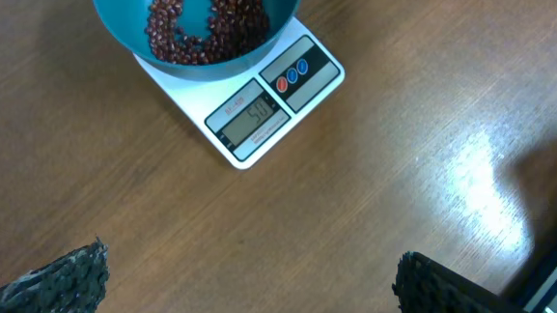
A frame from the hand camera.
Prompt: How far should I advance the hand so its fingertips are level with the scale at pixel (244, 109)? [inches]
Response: The scale at pixel (244, 109) is 9.0in ahead.

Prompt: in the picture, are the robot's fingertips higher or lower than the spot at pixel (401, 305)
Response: In the picture, the robot's fingertips appear higher than the spot at pixel (401, 305).

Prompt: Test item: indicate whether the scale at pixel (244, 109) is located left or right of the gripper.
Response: That's left.

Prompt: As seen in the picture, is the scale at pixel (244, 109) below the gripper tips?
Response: No.

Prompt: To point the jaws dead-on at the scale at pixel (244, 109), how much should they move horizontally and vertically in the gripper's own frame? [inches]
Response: You'd move 0.5in to the left and 0.9in down.

